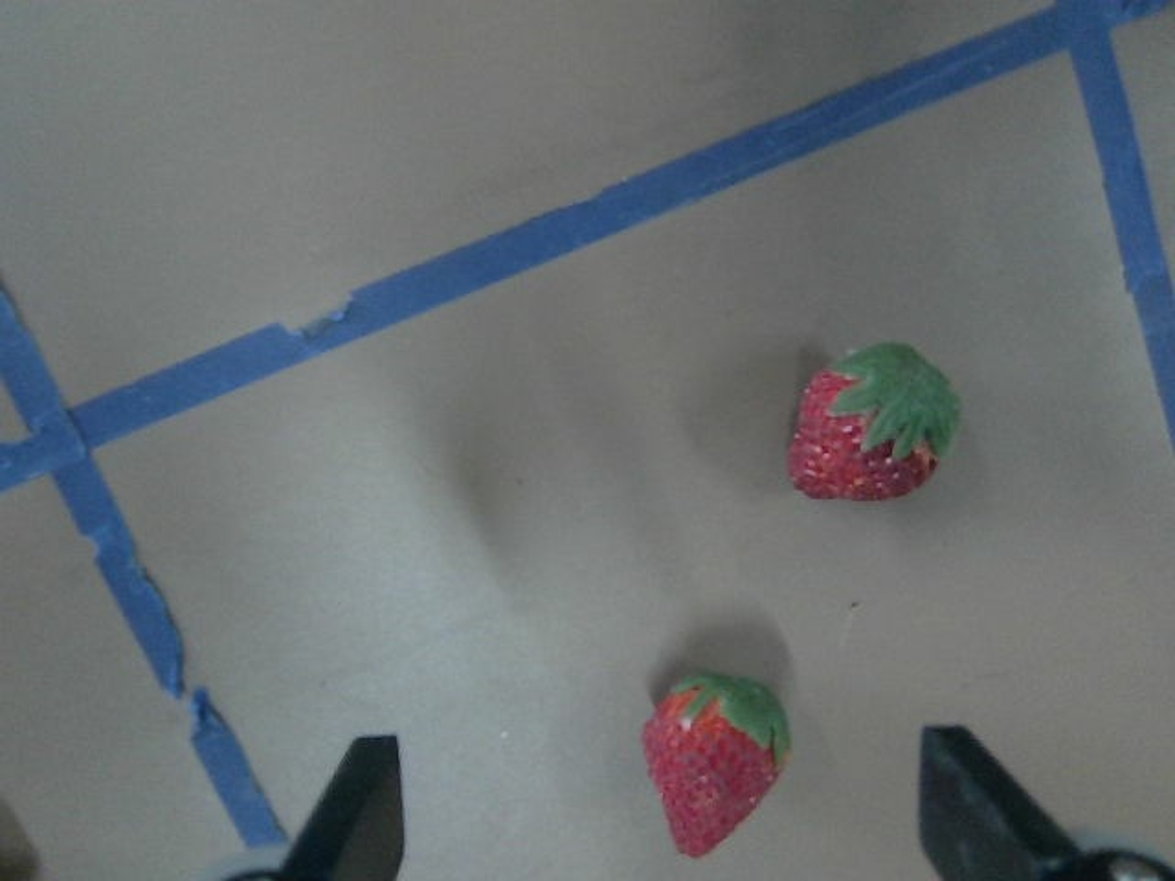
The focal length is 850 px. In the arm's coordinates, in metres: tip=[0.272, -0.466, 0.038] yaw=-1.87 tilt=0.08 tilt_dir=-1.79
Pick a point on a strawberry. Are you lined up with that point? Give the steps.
Strawberry: at (716, 738)
Spot straight below the gripper: (626, 665)
Gap right in the picture ≈ 0.017 m
Gap up in the picture ≈ -0.010 m
Picture right, in the arm's axes = (cos(yaw), sin(yaw)) = (cos(-1.87), sin(-1.87)) = (-0.295, -0.956)
Picture up, in the arm's axes = (-sin(yaw), cos(yaw)) = (0.956, -0.295)
Move = gap right × picture right + gap up × picture up = 0.017 × (-0.295, -0.956) + (-0.010) × (0.956, -0.295) = (-0.015, -0.013) m
New position = tip + move = (0.272, -0.466) + (-0.015, -0.013) = (0.257, -0.479) m
Distance to move = √((-0.015)² + (-0.013)²) = 0.01985 m
Lined up (within 0.02 m)? 0.01985 < 0.02, so yes
